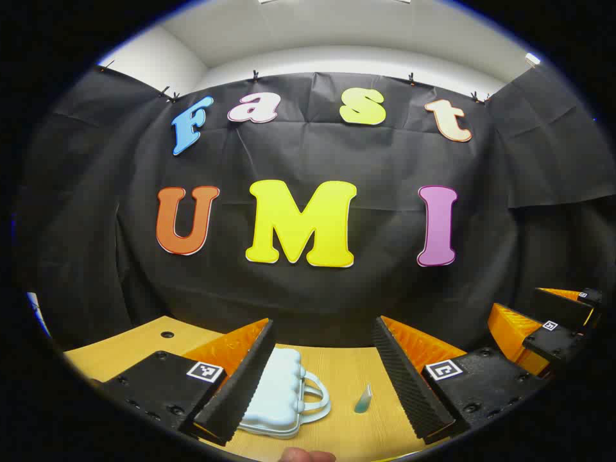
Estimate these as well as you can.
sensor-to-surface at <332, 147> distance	52.2 centimeters
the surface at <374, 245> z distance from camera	52.1 centimeters
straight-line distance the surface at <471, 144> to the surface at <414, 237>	48.8 centimeters
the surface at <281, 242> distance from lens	53.2 centimeters
